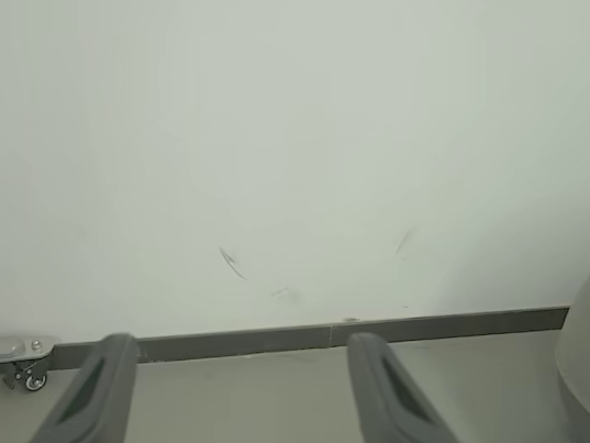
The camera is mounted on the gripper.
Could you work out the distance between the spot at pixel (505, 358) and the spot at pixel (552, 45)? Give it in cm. Estimated: 45.2 centimetres.
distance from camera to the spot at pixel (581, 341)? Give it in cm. Maybe 63.0 centimetres.
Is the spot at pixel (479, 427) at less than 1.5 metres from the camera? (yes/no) yes
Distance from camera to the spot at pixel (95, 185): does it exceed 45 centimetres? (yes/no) yes
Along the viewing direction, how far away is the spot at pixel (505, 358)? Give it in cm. The spot at pixel (505, 358) sits about 84.5 centimetres away.
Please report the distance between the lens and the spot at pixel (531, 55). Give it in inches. About 28.4 inches.
